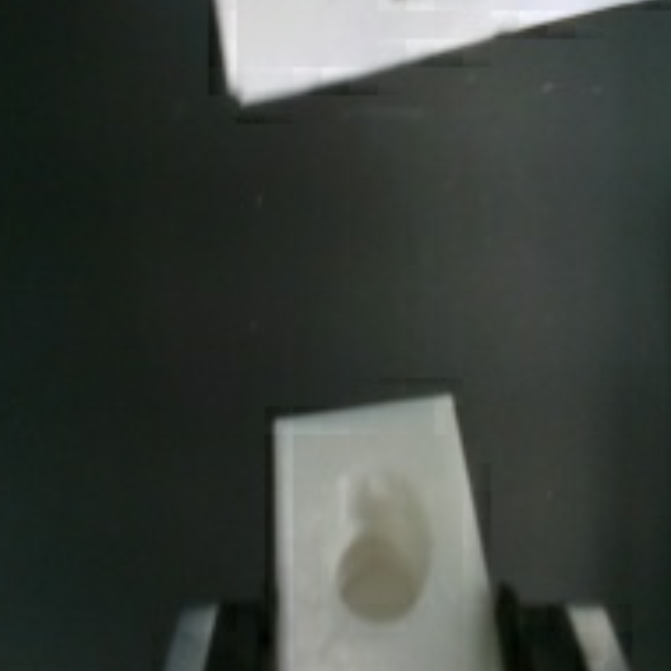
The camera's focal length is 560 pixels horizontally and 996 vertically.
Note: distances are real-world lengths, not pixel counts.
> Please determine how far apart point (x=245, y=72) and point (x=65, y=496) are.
76 mm
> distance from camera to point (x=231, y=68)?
152 mm
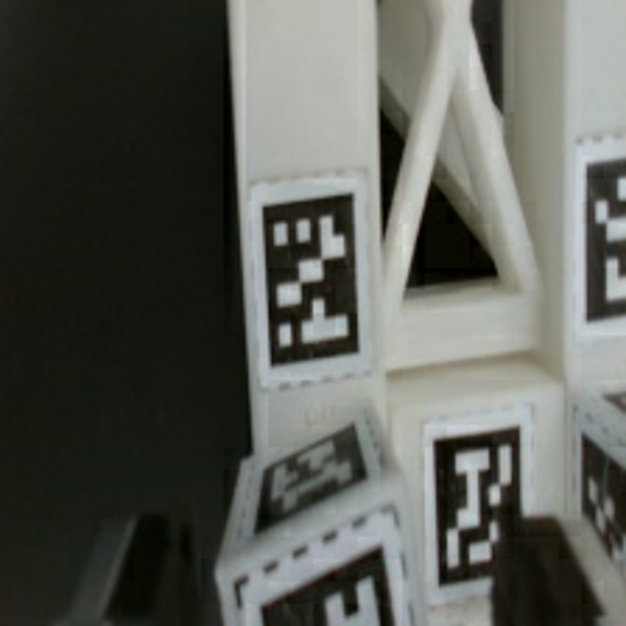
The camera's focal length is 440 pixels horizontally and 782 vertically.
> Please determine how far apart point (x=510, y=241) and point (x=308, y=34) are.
59 mm
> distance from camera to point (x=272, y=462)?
96 mm
